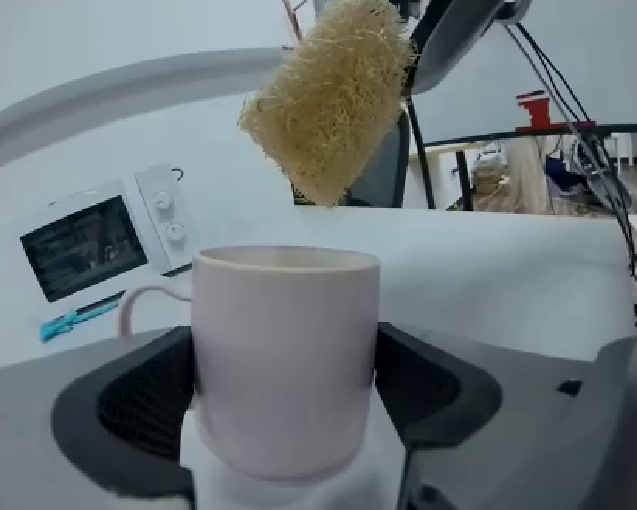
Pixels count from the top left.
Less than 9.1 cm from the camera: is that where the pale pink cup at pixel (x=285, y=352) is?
yes
